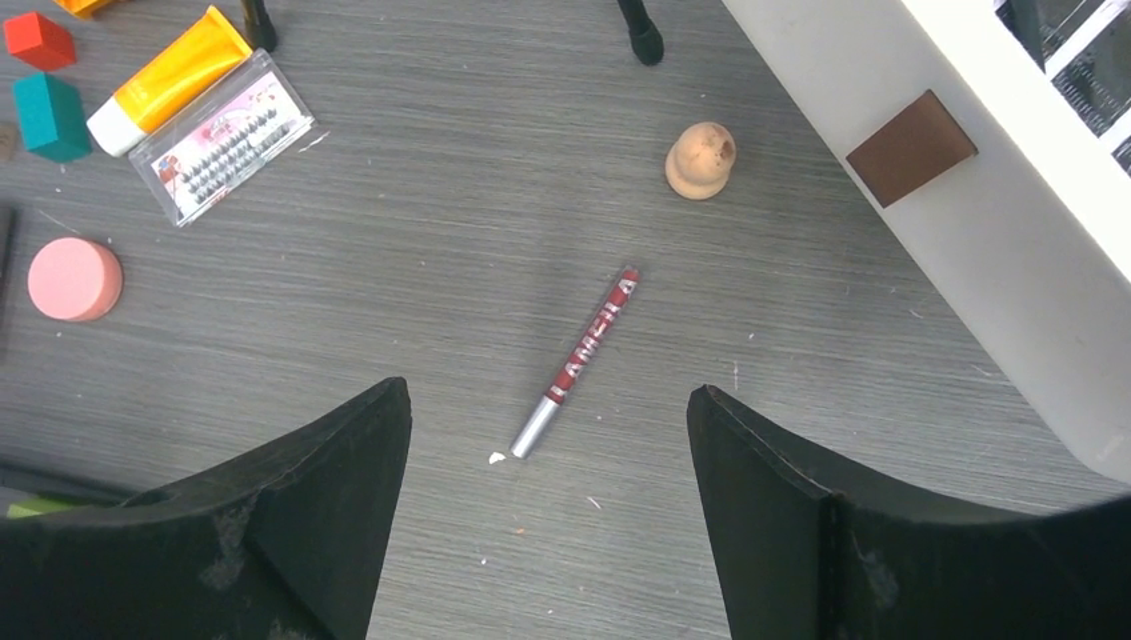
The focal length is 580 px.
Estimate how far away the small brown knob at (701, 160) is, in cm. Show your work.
Real span ≈ 3.4 cm
Edges: (671, 148), (729, 171)
Span in the image = √((729 − 671)² + (171 − 148)²) = 62 px
Depth = focal length × real span ÷ span in the image = 580 × 3.4 ÷ 62 = 31.8 cm
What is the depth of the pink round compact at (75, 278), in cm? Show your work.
Real span ≈ 5.5 cm
Edges: (75, 238), (75, 320)
Span in the image = 320 − 238 = 82 px
Depth = focal length × real span ÷ span in the image = 580 × 5.5 ÷ 82 = 38.9 cm
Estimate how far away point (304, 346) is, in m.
0.372
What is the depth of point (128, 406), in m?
0.382
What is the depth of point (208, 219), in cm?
38.6
